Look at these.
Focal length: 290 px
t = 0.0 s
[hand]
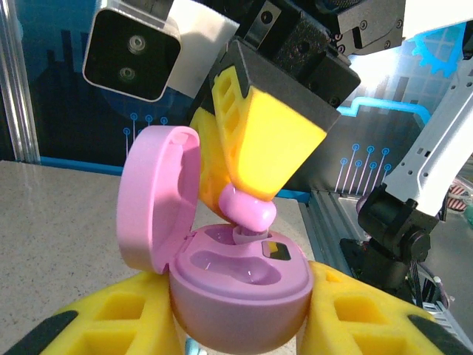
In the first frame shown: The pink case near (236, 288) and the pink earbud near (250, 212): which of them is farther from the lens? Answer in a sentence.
Of the two, the pink case near (236, 288) and the pink earbud near (250, 212), the farther is the pink earbud.
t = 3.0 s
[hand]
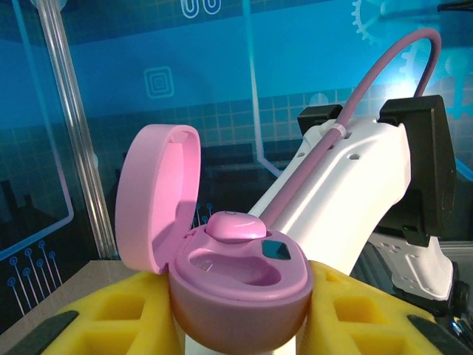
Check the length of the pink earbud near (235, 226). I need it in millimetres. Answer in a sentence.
The length of the pink earbud near (235, 226) is about 19 mm.
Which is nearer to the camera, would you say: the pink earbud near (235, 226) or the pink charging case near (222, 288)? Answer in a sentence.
Looking at the pink earbud near (235, 226) and the pink charging case near (222, 288), the camera sits closer to the pink charging case.
